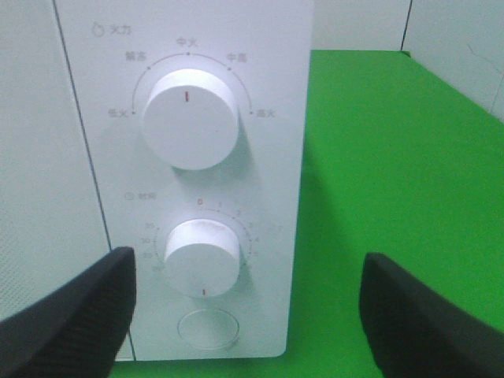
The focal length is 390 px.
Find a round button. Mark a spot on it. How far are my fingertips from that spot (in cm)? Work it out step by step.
Where the fingertips would meet: pixel (253, 277), depth ≈ 12.0 cm
Round button: pixel (208, 329), depth ≈ 23.7 cm
Ahead = object depth - fingertip depth = 23.7 - 12.0 = 11.7 cm
Right of the fingertips ≈ -2.7 cm
Down from the fingertips ≈ 6.1 cm
Total distance = √(ahead² + right² + down²) = √(11.7² + (-2.7)² + 6.1²) = 13.5 cm
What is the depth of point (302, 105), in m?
0.170
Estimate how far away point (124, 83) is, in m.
0.157
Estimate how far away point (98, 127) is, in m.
0.166
